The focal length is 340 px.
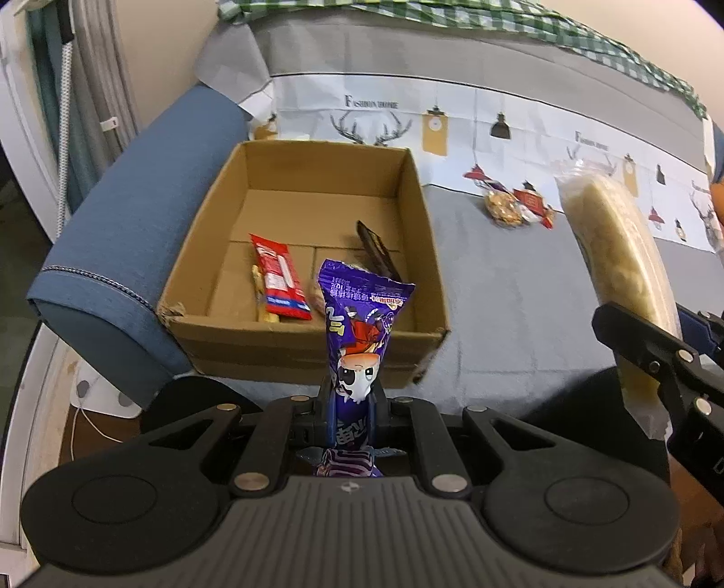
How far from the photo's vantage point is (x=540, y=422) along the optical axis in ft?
1.270

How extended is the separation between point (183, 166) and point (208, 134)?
0.112 metres

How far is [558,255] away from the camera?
1.825 feet

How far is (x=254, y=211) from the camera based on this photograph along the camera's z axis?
0.521m

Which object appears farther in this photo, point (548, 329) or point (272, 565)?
point (548, 329)

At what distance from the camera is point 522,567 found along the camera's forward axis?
3.5 cm

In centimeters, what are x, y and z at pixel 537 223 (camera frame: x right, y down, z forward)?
(38.2, -16.4, 60.9)

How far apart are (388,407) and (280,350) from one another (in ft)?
0.761

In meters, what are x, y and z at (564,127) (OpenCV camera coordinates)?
(0.545, -0.450, 0.652)

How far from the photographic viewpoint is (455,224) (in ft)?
1.900

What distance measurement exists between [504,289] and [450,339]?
0.473ft

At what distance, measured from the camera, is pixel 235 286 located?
1.415ft

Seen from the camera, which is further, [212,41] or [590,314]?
[212,41]

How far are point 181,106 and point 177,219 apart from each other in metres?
0.334

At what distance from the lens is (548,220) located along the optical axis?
0.611 metres

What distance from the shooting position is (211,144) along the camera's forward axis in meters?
0.472

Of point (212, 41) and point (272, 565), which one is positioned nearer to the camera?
point (272, 565)

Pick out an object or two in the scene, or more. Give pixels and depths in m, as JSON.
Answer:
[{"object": "sofa", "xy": [520, 281], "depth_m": 0.510}, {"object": "box", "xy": [312, 253], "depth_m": 0.479}, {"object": "purple pack", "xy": [357, 334], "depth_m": 0.127}]
